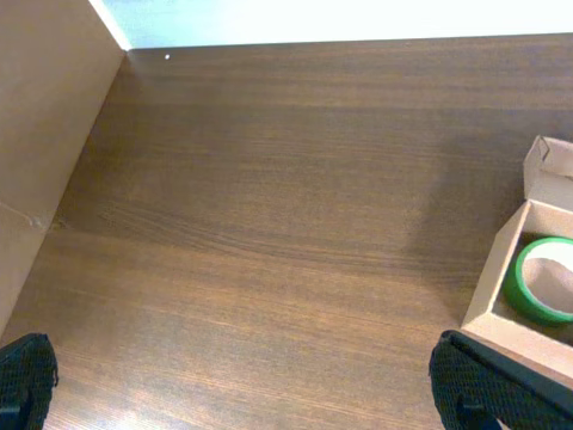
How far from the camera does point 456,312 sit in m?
0.488

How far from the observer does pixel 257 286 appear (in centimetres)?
54.1

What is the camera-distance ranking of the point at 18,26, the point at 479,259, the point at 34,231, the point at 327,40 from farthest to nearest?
the point at 327,40 > the point at 34,231 > the point at 18,26 > the point at 479,259

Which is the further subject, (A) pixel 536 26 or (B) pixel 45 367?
(A) pixel 536 26

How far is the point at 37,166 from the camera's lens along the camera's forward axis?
2.013ft

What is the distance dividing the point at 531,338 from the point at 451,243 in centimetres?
15.9

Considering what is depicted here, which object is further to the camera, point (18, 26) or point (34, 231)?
point (34, 231)

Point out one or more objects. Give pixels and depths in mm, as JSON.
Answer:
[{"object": "container", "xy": [499, 269], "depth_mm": 428}]

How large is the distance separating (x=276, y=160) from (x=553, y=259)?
387 millimetres

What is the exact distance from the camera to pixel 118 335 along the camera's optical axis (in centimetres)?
54.3

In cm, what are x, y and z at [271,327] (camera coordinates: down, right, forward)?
(15.0, -2.1, 51.4)

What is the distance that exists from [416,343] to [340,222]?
0.599ft

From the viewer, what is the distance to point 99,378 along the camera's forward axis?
1.711ft

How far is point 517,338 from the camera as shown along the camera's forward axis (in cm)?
41.0

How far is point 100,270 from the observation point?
23.36 inches

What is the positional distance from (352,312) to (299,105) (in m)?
0.353

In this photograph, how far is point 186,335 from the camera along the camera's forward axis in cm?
52.8

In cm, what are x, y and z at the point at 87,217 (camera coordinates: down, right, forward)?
(0.5, -34.4, 64.1)
